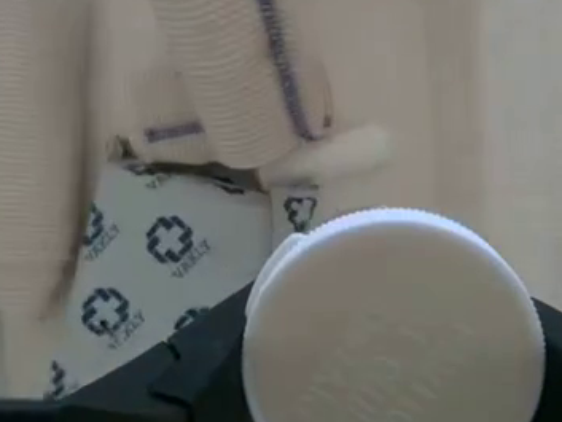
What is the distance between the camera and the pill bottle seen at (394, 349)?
0.076 m
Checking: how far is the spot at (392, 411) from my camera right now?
0.076 m
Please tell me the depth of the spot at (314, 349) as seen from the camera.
0.077 m
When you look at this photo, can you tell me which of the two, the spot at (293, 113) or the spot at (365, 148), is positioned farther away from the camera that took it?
the spot at (365, 148)
